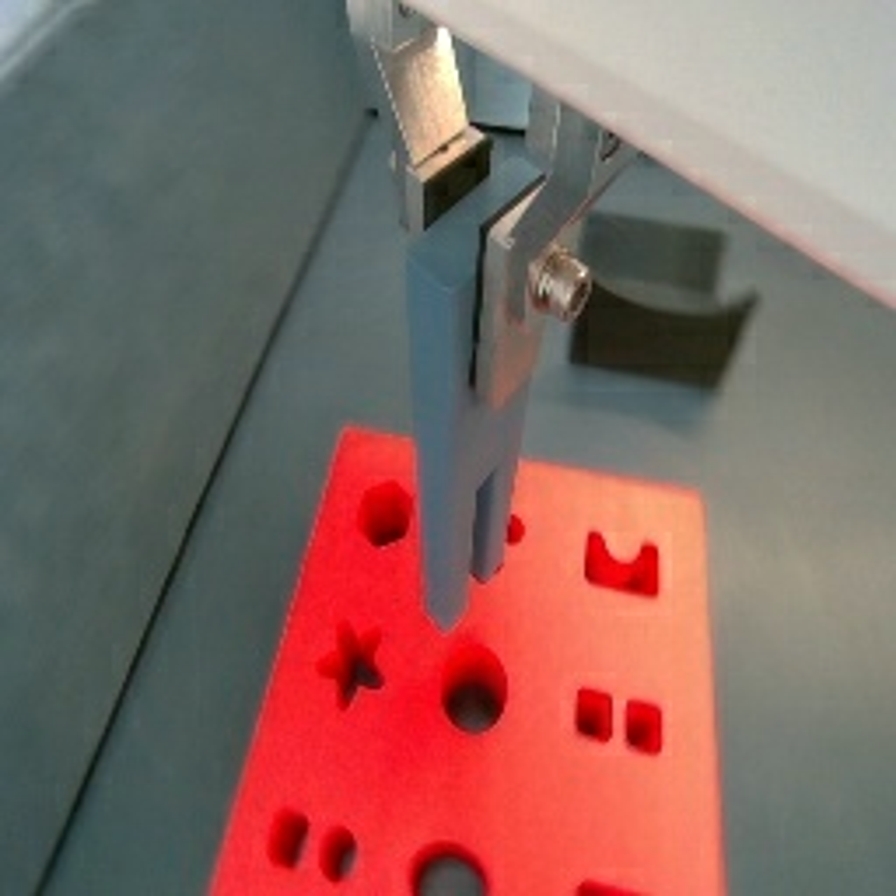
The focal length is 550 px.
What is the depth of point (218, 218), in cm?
41.5
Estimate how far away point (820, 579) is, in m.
0.356
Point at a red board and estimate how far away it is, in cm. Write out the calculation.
Location: (386, 789)
Edge pixels: (278, 661), (712, 661)
Apparent size = 712 - 278 = 434 px
Real size: about 23.2 cm
Depth = focal length * real size / apparent size = 550 * 23.2 / 434 = 29.4 cm
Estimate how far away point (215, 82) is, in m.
0.402
